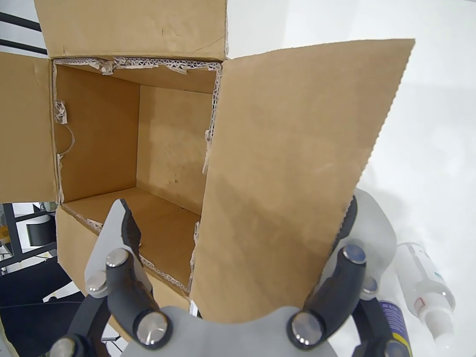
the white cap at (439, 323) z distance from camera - 15.1 centimeters
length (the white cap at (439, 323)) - 2.7 centimeters
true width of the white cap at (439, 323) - 1.7 centimeters
